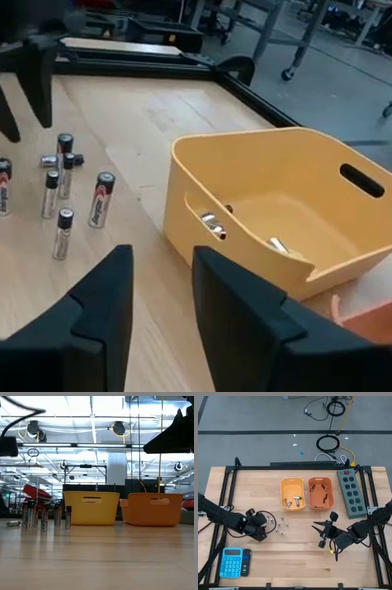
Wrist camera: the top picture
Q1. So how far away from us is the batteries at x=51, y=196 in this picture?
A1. Depth: 0.301 m.

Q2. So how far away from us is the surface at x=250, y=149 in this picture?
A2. Depth: 0.382 m.

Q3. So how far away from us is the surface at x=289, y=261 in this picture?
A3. Depth: 0.241 m.

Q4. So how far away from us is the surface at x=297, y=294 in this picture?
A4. Depth: 0.276 m.

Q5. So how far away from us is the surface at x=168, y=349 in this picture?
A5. Depth: 0.253 m.

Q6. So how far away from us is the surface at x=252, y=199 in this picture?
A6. Depth: 0.419 m.

